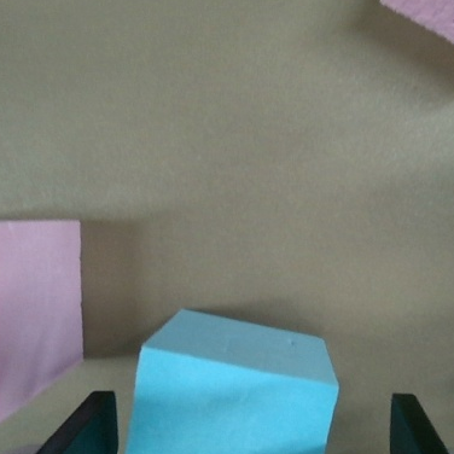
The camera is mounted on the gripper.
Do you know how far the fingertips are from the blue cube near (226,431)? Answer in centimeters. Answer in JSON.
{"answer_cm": 3.0}
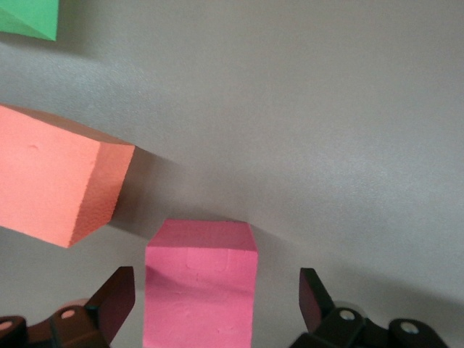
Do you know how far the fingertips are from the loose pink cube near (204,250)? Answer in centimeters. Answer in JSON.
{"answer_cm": 2.7}
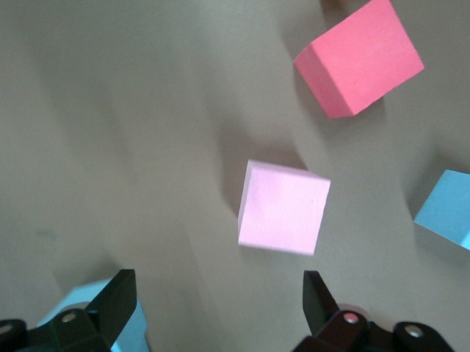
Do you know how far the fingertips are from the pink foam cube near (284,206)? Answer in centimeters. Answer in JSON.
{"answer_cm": 7.9}
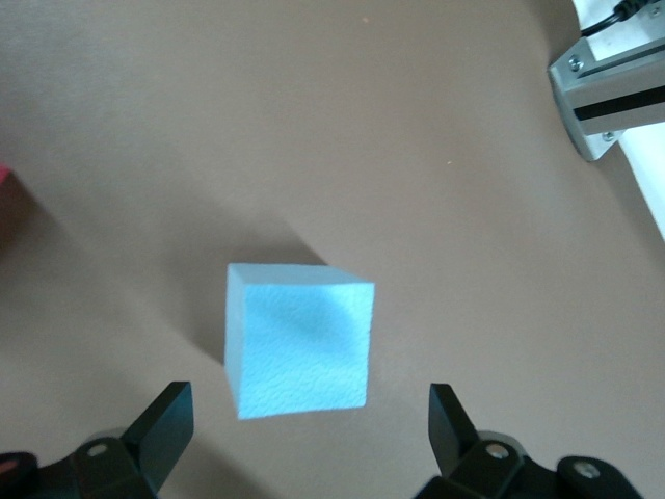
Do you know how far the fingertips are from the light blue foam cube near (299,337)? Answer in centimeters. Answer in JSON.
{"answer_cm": 2.9}
